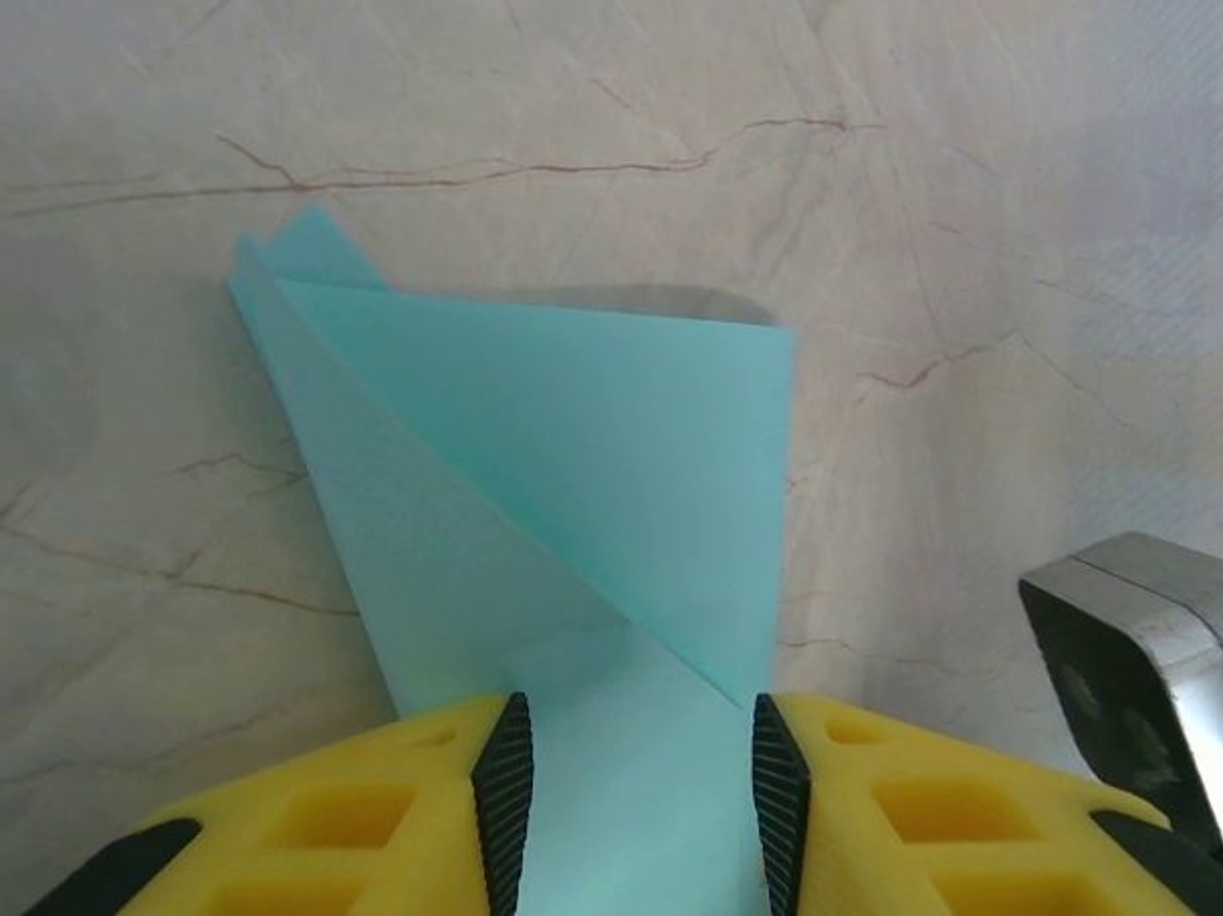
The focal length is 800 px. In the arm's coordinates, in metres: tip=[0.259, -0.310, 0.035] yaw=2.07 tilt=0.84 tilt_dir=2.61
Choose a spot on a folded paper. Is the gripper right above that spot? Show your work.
Folded paper: pixel (566, 452)
Spot straight below the gripper: (557, 697)
Offset right in the picture ≈ 0.001 m
Offset up in the picture ≈ 0.033 m
Picture right, in the arm's axes = (cos(yaw), sin(yaw)) = (cos(2.07), sin(2.07)) = (-0.479, 0.878)
Picture up, in the arm's axes = (-sin(yaw), cos(yaw)) = (-0.878, -0.479)
Move = offset right * picture right + offset up * picture up = 0.001 * (-0.479, 0.878) + 0.033 * (-0.878, -0.479) = (-0.029, -0.015) m
Goal = tip + move = (0.259, -0.310) + (-0.029, -0.015) = (0.230, -0.325) m
Length of the move = sqrt((-0.029)^2 + (-0.015)^2) = 0.033 m
Lined up (within 0.02 m)? 0.033 >= 0.02, so no
